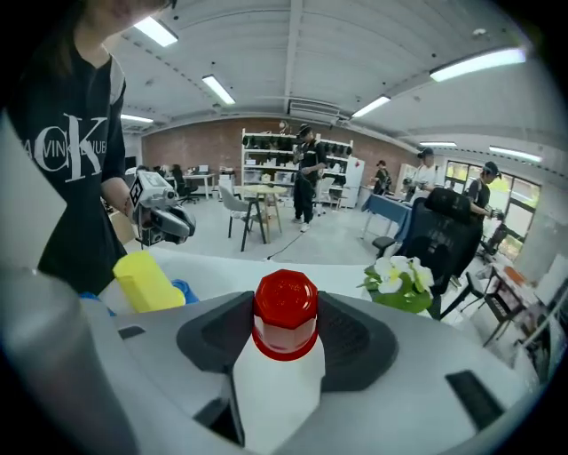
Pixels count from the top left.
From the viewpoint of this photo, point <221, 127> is 3426 millimeters away.
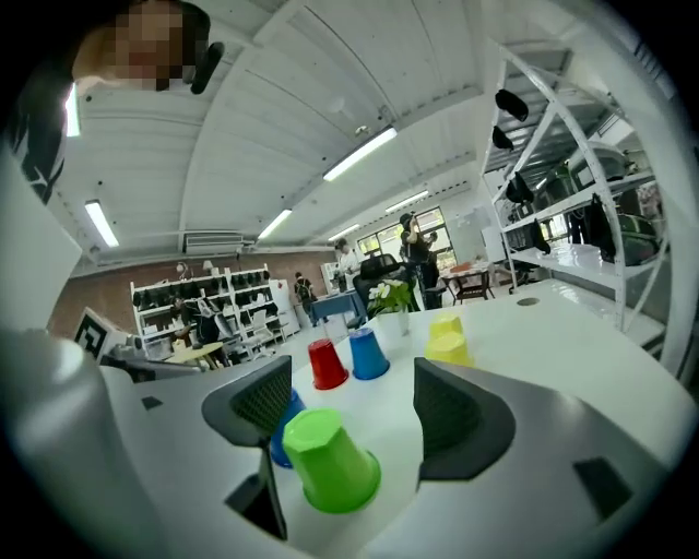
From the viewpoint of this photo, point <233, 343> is 2855 millimeters away.
